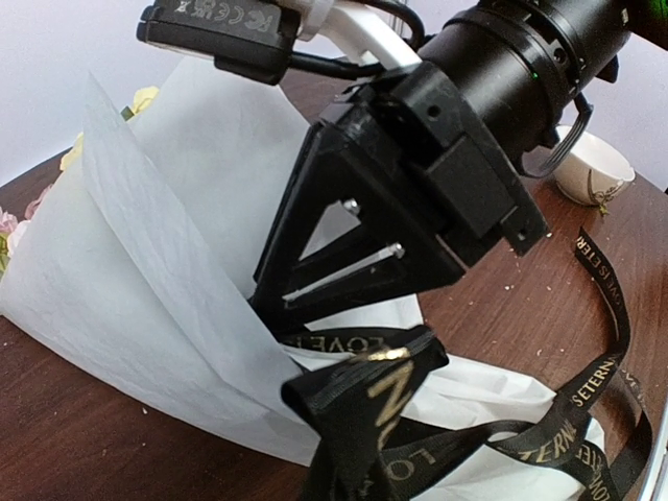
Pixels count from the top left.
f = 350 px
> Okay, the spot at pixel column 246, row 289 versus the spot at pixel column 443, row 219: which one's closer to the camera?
spot at pixel column 443, row 219
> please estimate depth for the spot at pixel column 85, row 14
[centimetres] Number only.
30.1
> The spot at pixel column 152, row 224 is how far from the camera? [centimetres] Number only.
13.1
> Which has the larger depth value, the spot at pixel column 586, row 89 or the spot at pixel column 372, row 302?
spot at pixel column 586, row 89
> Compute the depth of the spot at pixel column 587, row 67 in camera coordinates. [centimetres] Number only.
9.7
